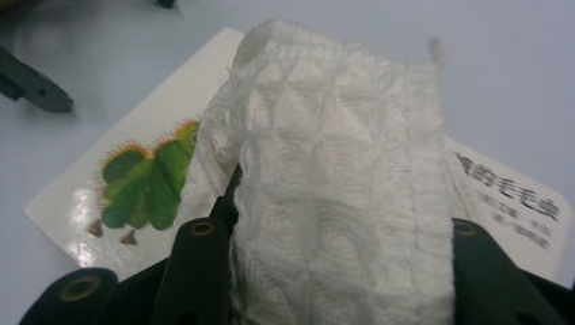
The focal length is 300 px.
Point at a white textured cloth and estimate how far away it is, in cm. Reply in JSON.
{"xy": [322, 115], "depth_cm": 7.4}
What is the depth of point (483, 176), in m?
0.121
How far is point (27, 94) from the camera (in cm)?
13.5
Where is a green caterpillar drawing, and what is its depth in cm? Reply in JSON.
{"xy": [143, 174], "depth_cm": 12.3}
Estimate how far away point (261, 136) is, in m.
0.075
